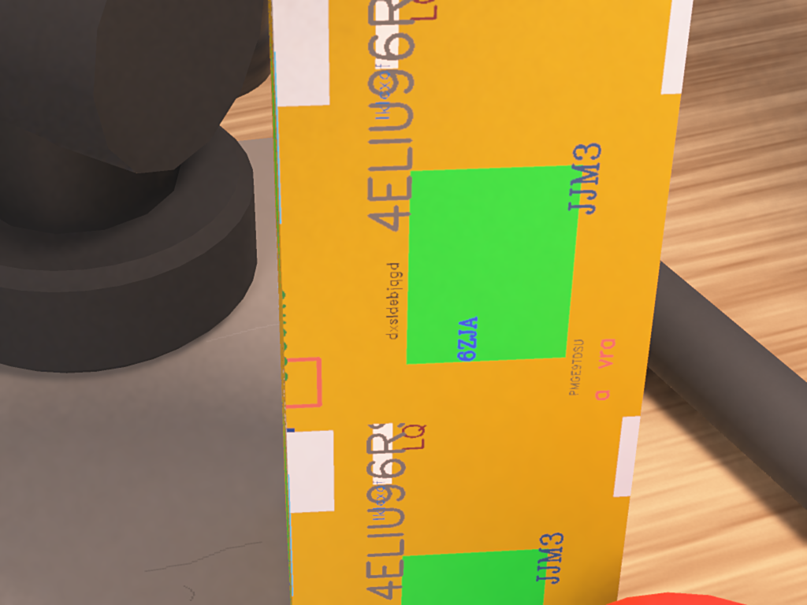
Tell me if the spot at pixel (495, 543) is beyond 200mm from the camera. Yes.
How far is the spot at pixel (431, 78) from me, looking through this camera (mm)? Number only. 305
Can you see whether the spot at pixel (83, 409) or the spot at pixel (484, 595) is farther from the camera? spot at pixel (83, 409)
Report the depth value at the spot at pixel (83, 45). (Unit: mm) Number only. 431
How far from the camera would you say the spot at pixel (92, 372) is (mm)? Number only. 498
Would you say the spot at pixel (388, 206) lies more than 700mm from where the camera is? No.
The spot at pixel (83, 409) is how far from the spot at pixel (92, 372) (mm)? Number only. 15
